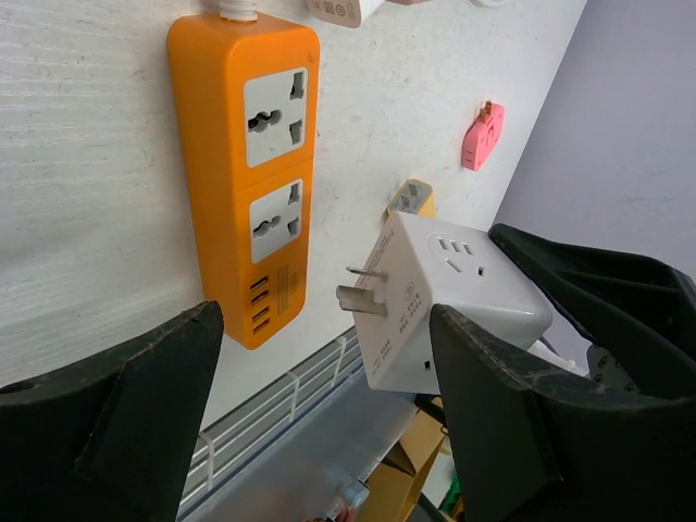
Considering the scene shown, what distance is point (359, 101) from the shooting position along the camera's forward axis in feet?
0.869

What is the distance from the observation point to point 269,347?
1.035 ft

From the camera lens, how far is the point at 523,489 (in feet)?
0.242

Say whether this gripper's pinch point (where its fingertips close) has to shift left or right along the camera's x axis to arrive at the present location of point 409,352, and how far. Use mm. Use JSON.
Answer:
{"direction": "right", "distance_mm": 33}

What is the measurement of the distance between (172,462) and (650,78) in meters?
0.800

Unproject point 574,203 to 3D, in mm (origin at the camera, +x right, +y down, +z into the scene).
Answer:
(411, -107, 741)

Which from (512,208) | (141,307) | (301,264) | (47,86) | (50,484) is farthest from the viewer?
(512,208)

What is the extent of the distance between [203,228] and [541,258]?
0.152 m

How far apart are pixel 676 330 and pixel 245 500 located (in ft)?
1.287

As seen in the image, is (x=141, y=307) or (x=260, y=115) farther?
(x=141, y=307)

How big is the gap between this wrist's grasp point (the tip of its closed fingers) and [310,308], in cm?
19.4

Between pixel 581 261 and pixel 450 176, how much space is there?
0.293 m

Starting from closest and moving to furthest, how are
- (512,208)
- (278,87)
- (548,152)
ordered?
(278,87) < (548,152) < (512,208)

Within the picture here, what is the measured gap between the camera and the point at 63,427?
0.066 m

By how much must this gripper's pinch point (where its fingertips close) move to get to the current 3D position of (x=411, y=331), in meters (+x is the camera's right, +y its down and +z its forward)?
(0.033, 0.008, 0.013)

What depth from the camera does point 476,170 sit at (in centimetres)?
48.4

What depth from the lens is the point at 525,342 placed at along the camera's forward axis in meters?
0.176

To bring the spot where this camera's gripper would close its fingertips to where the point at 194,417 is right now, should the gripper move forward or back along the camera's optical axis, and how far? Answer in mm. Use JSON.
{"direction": "back", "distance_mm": 25}

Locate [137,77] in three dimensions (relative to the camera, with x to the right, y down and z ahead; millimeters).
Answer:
(-71, -66, 148)

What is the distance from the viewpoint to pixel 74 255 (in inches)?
6.27

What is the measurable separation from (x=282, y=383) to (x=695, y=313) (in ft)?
0.958

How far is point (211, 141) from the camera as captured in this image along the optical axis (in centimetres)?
16.1

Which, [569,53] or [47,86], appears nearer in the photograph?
[47,86]

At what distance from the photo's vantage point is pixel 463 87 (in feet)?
1.275

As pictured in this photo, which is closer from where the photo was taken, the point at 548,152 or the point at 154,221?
the point at 154,221

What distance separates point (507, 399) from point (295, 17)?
0.186 meters

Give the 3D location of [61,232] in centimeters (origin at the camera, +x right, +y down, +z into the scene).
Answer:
(-10.0, -1.2, 15.2)
